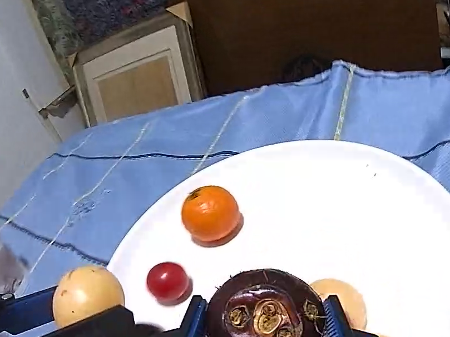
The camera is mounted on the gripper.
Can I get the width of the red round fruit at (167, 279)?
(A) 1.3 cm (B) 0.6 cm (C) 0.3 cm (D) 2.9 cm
D
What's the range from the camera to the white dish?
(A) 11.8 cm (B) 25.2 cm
B
